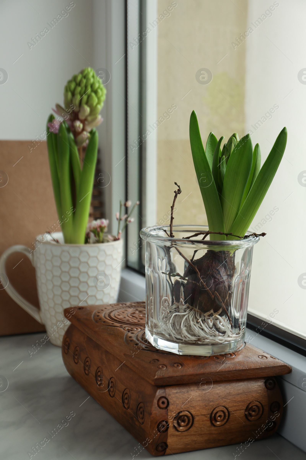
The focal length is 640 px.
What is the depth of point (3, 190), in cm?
75.1
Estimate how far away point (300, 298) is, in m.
0.567
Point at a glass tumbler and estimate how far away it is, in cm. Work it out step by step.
Pixel: (196, 290)
Opposite edges: (187, 226), (206, 355)
Apparent span = sqrt((206 - 187)**2 + (355 - 226)**2) = 130 px
Actual span ~ 10.1 cm
Distance from the camera = focal length * actual span / apparent span = 640 * 10.1 / 130 = 49.7 cm
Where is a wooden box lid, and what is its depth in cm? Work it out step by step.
Pixel: (158, 362)
Opposite edges: (66, 316), (290, 371)
Apparent span = sqrt((290 - 66)**2 + (371 - 316)**2) = 231 px
Actual span ~ 17.8 cm
Distance from the camera = focal length * actual span / apparent span = 640 * 17.8 / 231 = 49.3 cm
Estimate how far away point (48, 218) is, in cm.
78.1
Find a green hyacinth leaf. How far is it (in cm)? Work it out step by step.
Pixel: (206, 180)
Opposite edges: (192, 110), (219, 239)
Apparent span = sqrt((219 - 192)**2 + (239 - 110)**2) = 132 px
Actual span ~ 10.1 cm
Distance from the camera = focal length * actual span / apparent span = 640 * 10.1 / 132 = 49.0 cm
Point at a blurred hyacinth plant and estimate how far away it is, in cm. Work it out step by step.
Pixel: (73, 150)
Opposite edges: (69, 242), (82, 70)
Apparent span = sqrt((82 - 69)**2 + (242 - 70)**2) = 172 px
Actual span ~ 18.9 cm
Distance from the camera = focal length * actual span / apparent span = 640 * 18.9 / 172 = 70.3 cm
